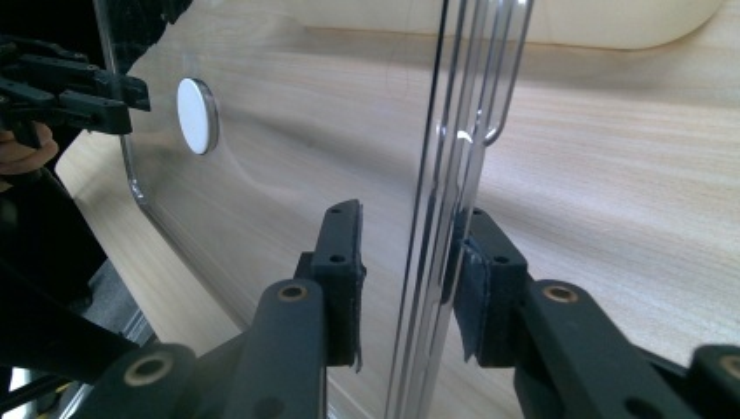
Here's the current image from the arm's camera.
- distant one of pixel (630,124), pixel (665,226): Pixel (630,124).
- distant one of pixel (391,274), pixel (500,255): Pixel (391,274).
- distant one of pixel (346,388), pixel (107,194): Pixel (107,194).
- d(pixel (391,274), pixel (500,255)): 105 mm.
- dist pixel (107,194) to pixel (630,124): 411 mm.
